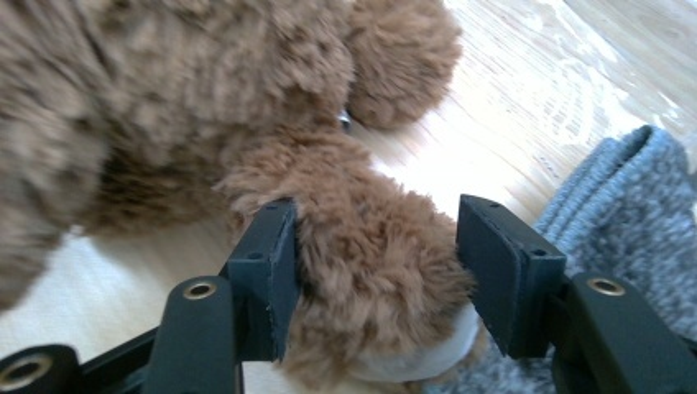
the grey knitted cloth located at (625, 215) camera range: 154 mm.
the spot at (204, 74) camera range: 110 mm.
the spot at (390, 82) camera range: 168 mm.
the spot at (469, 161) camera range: 185 mm.
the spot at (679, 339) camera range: 53 mm.
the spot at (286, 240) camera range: 83 mm.
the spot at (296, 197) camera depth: 100 mm.
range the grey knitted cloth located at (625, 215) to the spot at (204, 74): 176 mm.
